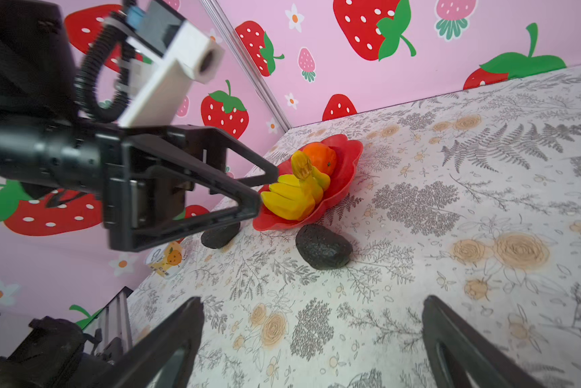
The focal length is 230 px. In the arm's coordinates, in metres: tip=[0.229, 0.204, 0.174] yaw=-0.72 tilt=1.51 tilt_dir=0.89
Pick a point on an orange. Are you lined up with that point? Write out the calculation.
Orange: pixel (321, 155)
Spot straight below the gripper: below the image
Gap right in the image ≈ -0.026 m
Gap up in the image ≈ 0.333 m
Image right, in the arm's axes = (cos(yaw), sin(yaw)) = (cos(-0.72), sin(-0.72)) = (0.752, -0.659)
Image up, in the arm's axes = (-sin(yaw), cos(yaw)) = (0.659, 0.752)
Move = gap right · image right + gap up · image up = -0.026 · (0.752, -0.659) + 0.333 · (0.659, 0.752) = (0.200, 0.268) m
Goal = tip + move = (0.229, 0.204) + (0.200, 0.268) = (0.429, 0.472) m
Length of the move = √(0.200² + 0.268²) = 0.334 m
Lined up (within 0.02 m)? 0.334 ≥ 0.02, so no
